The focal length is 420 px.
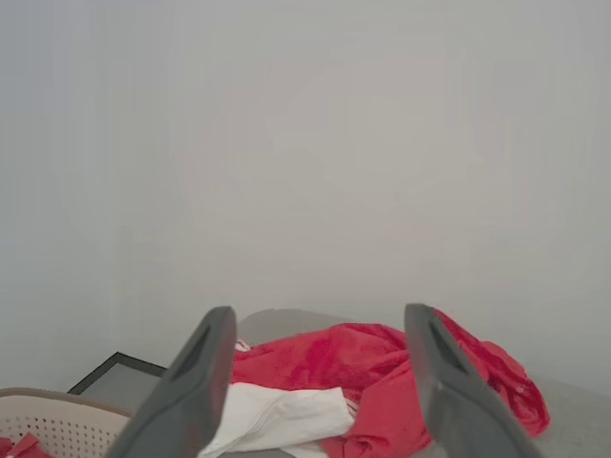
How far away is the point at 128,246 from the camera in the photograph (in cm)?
79.0

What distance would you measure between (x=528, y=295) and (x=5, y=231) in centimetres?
74.5

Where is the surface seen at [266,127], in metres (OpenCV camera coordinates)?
(-0.056, -0.145, 0.616)

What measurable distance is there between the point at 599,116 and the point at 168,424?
1.897ft

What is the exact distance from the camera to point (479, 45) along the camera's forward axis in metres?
0.495

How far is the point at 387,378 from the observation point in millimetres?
355

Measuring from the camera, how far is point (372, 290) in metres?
0.655

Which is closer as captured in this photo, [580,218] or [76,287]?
[580,218]

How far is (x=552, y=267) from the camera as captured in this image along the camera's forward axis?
55.7 centimetres

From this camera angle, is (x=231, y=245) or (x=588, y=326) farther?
(x=231, y=245)

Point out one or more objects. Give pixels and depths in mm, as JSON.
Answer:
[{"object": "garment", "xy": [372, 388], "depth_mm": 344}, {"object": "beige perforated basket", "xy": [80, 432], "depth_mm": 660}]

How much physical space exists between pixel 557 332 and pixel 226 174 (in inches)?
21.48

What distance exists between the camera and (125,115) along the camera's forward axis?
690 mm

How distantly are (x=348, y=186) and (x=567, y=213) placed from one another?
29.1cm

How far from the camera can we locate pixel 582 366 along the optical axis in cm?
59.3

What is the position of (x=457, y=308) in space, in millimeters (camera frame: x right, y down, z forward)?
(227, 120, 620)

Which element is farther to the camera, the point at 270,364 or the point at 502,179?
the point at 502,179

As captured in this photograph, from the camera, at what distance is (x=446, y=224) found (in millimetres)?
581
